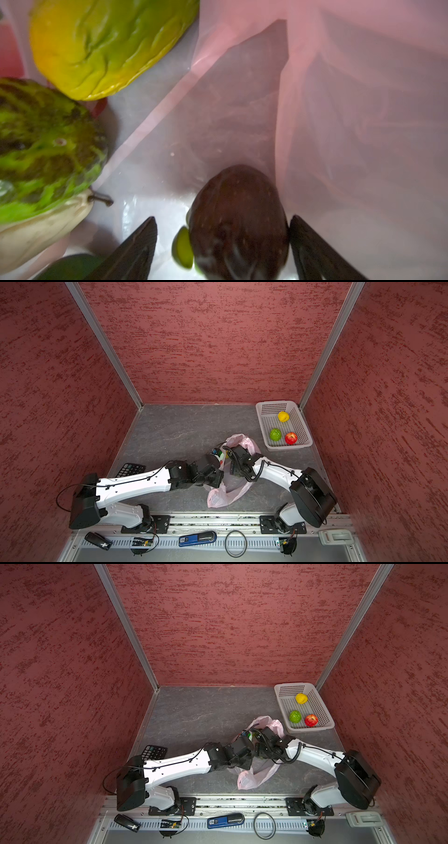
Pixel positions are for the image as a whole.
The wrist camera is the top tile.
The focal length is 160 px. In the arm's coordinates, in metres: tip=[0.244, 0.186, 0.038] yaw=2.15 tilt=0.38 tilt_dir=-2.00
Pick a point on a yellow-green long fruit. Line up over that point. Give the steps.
Yellow-green long fruit: pixel (104, 46)
Going straight down, the gripper lands at: (219, 225)
Error right in the picture ≈ -0.056 m
Error up in the picture ≈ 0.094 m
Picture right, in the arm's axes = (cos(yaw), sin(yaw)) = (cos(2.15), sin(2.15)) = (-0.547, 0.837)
Picture up, in the arm's axes = (-sin(yaw), cos(yaw)) = (-0.837, -0.547)
Move = error right * picture right + error up * picture up = -0.056 * (-0.547, 0.837) + 0.094 * (-0.837, -0.547) = (-0.048, -0.098) m
Goal = tip + move = (0.244, 0.186) + (-0.048, -0.098) = (0.196, 0.088) m
Length of the move = sqrt((-0.048)^2 + (-0.098)^2) = 0.109 m
Lined up to begin with (within 0.02 m)? 0.109 >= 0.02, so no
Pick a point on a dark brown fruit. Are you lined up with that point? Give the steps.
Dark brown fruit: pixel (238, 218)
Going straight down, the gripper lands at: (219, 225)
Error right in the picture ≈ 0.013 m
Error up in the picture ≈ 0.016 m
Picture right, in the arm's axes = (cos(yaw), sin(yaw)) = (cos(2.15), sin(2.15)) = (-0.547, 0.837)
Picture up, in the arm's axes = (-sin(yaw), cos(yaw)) = (-0.837, -0.547)
Move = error right * picture right + error up * picture up = 0.013 * (-0.547, 0.837) + 0.016 * (-0.837, -0.547) = (-0.021, 0.002) m
Goal = tip + move = (0.244, 0.186) + (-0.021, 0.002) = (0.223, 0.188) m
Length of the move = sqrt((-0.021)^2 + 0.002^2) = 0.021 m
Lined up (within 0.02 m)? 0.021 >= 0.02, so no
